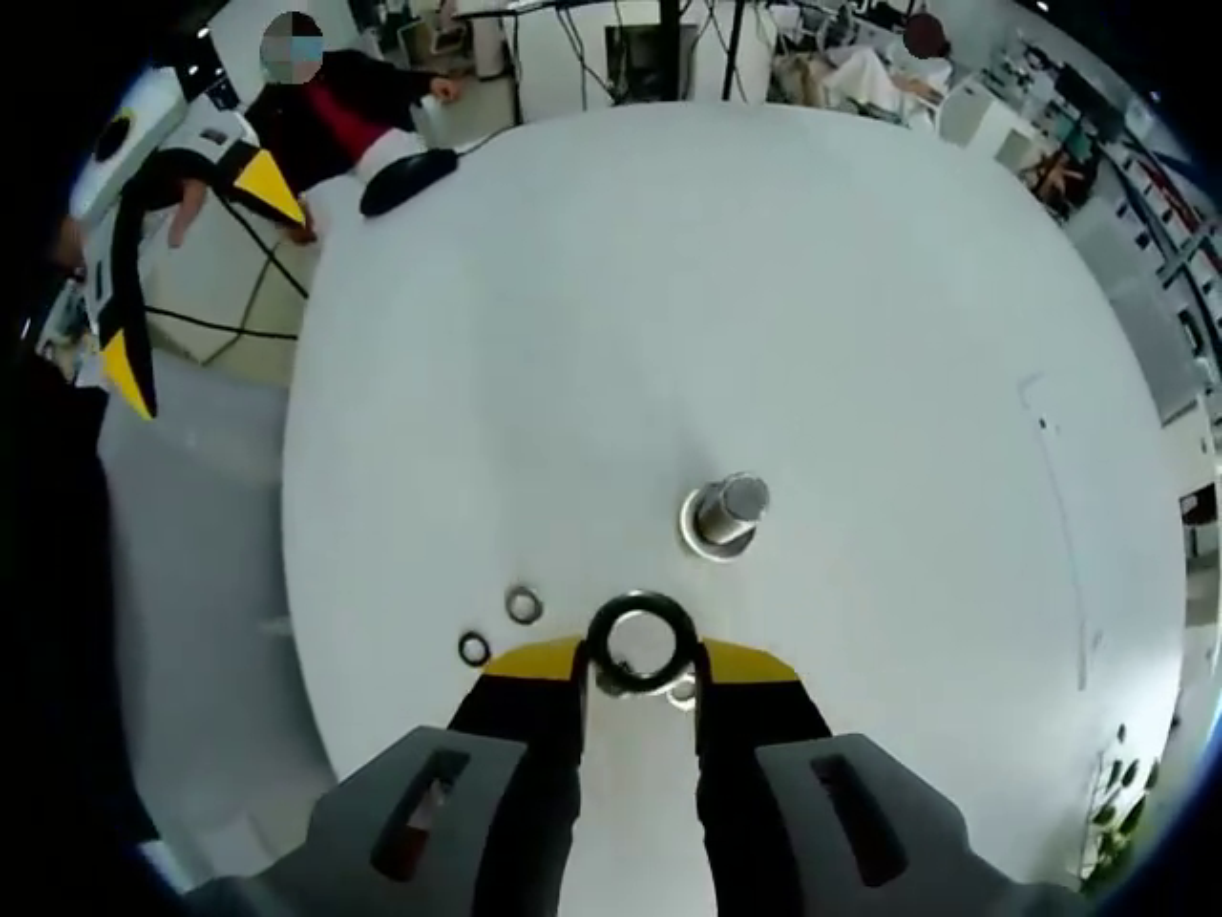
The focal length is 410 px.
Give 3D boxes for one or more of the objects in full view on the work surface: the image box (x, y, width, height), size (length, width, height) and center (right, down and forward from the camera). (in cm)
metal cylinder: [695, 472, 74, 74], [2.0, 1.8, 6.6], [4.6, 2.4, 16.1] cm

